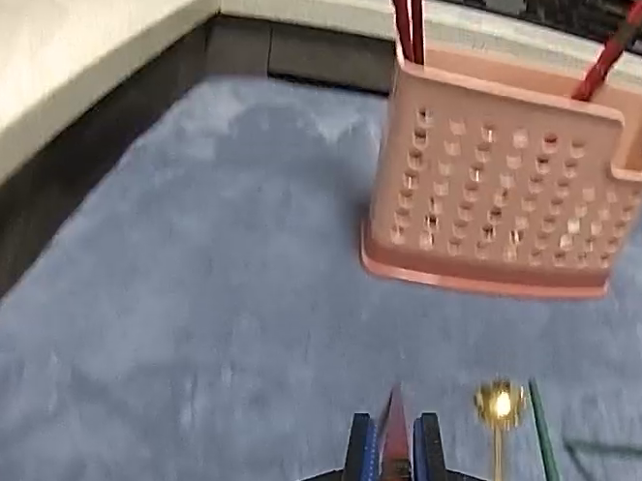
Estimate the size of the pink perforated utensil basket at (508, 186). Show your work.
Physical size ~ 16.0 cm
Opposite edges: (492, 294), (539, 67)
Size in the image = sqrt((539 - 492)**2 + (294 - 67)**2) = 232 px
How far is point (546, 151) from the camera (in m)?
0.344
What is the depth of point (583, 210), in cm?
37.8
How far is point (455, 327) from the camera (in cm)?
38.2
